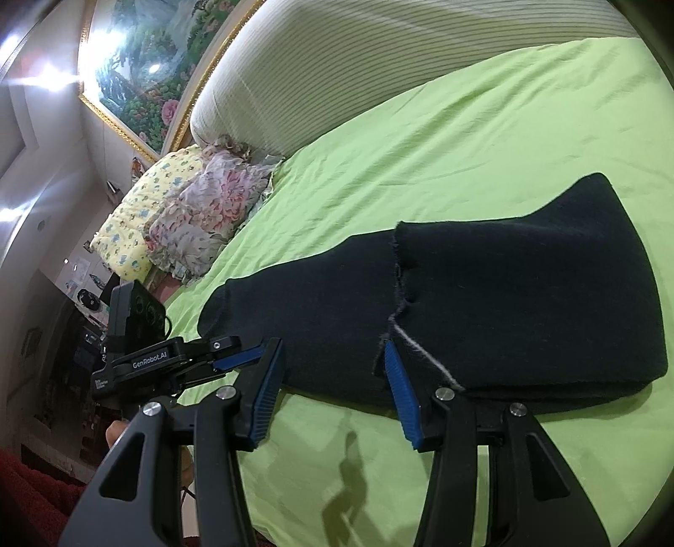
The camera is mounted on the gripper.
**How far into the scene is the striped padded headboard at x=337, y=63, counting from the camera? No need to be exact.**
33 centimetres

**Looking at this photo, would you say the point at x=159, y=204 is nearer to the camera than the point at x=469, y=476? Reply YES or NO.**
NO

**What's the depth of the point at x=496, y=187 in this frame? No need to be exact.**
18 centimetres

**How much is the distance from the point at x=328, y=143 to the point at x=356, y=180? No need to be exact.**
17 centimetres

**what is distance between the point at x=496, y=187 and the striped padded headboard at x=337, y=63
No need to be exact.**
36 centimetres

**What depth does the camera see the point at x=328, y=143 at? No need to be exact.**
45 centimetres

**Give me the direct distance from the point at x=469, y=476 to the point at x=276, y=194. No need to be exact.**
58 centimetres

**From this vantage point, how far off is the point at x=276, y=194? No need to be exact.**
54 centimetres

